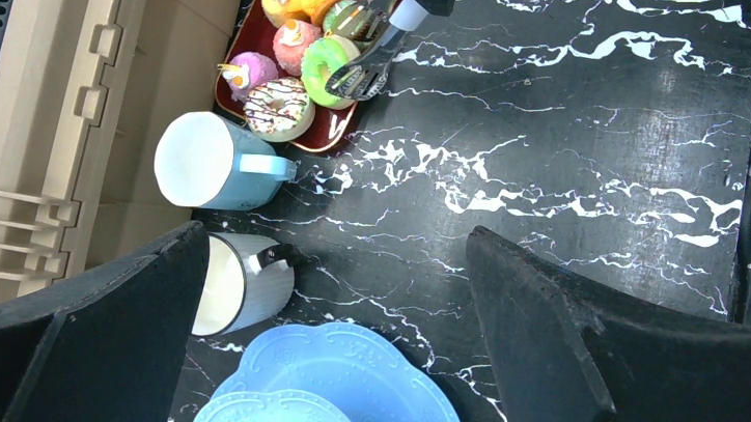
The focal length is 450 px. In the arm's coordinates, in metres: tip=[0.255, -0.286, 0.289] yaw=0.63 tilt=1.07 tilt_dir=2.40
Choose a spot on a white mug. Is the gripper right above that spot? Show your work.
White mug: at (251, 276)
Where the gripper would land: (445, 242)
Gap right in the picture ~ -0.147 m
Gap up in the picture ~ -0.028 m
Picture right, in the arm's axes = (cos(yaw), sin(yaw)) = (cos(0.63), sin(0.63)) = (0.808, 0.589)
Picture up, in the arm's axes = (-sin(yaw), cos(yaw)) = (-0.589, 0.808)
Move = gap right * picture right + gap up * picture up = -0.147 * (0.808, 0.589) + (-0.028) * (-0.589, 0.808) = (-0.102, -0.109) m
Target = tip + move = (0.255, -0.286) + (-0.102, -0.109) = (0.153, -0.395) m
Distance to move = sqrt((-0.102)**2 + (-0.109)**2) = 0.149 m
Lined up (within 0.02 m)? 0.149 >= 0.02, so no
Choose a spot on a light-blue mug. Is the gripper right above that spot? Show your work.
Light-blue mug: at (220, 172)
Where the gripper would land: (445, 242)
Gap right in the picture ~ -0.166 m
Gap up in the picture ~ 0.057 m
Picture right, in the arm's axes = (cos(yaw), sin(yaw)) = (cos(0.63), sin(0.63)) = (0.808, 0.589)
Picture up, in the arm's axes = (-sin(yaw), cos(yaw)) = (-0.589, 0.808)
Move = gap right * picture right + gap up * picture up = -0.166 * (0.808, 0.589) + 0.057 * (-0.589, 0.808) = (-0.168, -0.052) m
Target = tip + move = (0.255, -0.286) + (-0.168, -0.052) = (0.087, -0.338) m
Distance to move = sqrt((-0.168)**2 + (-0.052)**2) = 0.176 m
Lined up (within 0.02 m)? 0.176 >= 0.02, so no
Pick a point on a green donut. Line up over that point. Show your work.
Green donut: at (327, 56)
Where the gripper would land: (445, 242)
Gap right in the picture ~ -0.091 m
Gap up in the picture ~ 0.168 m
Picture right, in the arm's axes = (cos(yaw), sin(yaw)) = (cos(0.63), sin(0.63)) = (0.808, 0.589)
Picture up, in the arm's axes = (-sin(yaw), cos(yaw)) = (-0.589, 0.808)
Move = gap right * picture right + gap up * picture up = -0.091 * (0.808, 0.589) + 0.168 * (-0.589, 0.808) = (-0.172, 0.082) m
Target = tip + move = (0.255, -0.286) + (-0.172, 0.082) = (0.083, -0.204) m
Distance to move = sqrt((-0.172)**2 + 0.082**2) = 0.191 m
Lined up to begin with (within 0.02 m)? 0.191 >= 0.02, so no
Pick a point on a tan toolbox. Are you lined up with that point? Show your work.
Tan toolbox: at (37, 201)
Where the gripper would land: (445, 242)
Gap right in the picture ~ -0.255 m
Gap up in the picture ~ 0.027 m
Picture right, in the arm's axes = (cos(yaw), sin(yaw)) = (cos(0.63), sin(0.63)) = (0.808, 0.589)
Picture up, in the arm's axes = (-sin(yaw), cos(yaw)) = (-0.589, 0.808)
Move = gap right * picture right + gap up * picture up = -0.255 * (0.808, 0.589) + 0.027 * (-0.589, 0.808) = (-0.222, -0.128) m
Target = tip + move = (0.255, -0.286) + (-0.222, -0.128) = (0.033, -0.414) m
Distance to move = sqrt((-0.222)**2 + (-0.128)**2) = 0.256 m
Lined up (within 0.02 m)? 0.256 >= 0.02, so no
